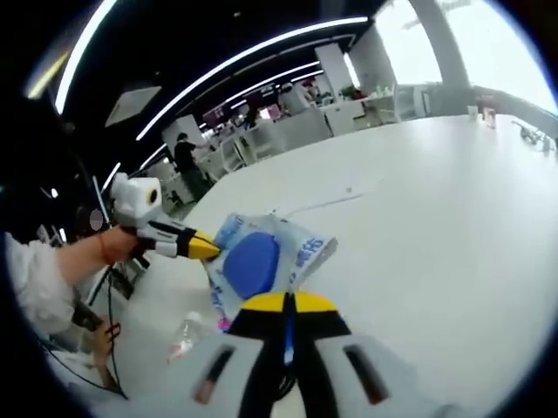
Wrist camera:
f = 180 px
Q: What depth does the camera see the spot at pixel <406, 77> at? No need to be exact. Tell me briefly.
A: Around 8 feet.
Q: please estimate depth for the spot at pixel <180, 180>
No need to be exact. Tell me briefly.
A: Approximately 12 feet.
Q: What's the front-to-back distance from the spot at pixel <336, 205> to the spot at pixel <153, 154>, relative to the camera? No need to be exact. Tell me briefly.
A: 14 feet behind.
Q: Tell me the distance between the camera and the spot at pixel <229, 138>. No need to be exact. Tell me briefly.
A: Roughly 10 feet.
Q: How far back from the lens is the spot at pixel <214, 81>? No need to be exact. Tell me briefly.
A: Looks like 13 feet.
